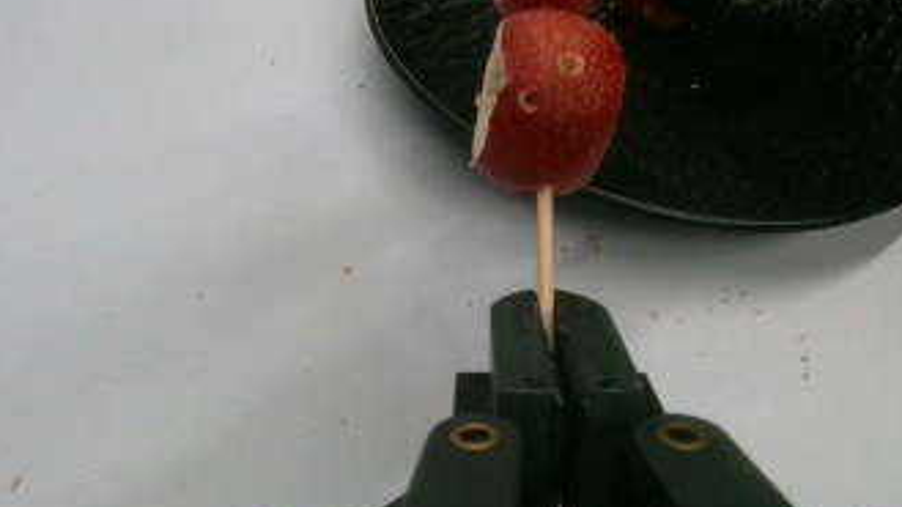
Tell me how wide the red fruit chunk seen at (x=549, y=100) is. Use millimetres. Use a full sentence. To fit around the red fruit chunk seen at (x=549, y=100), the fingers should spread 23 mm.
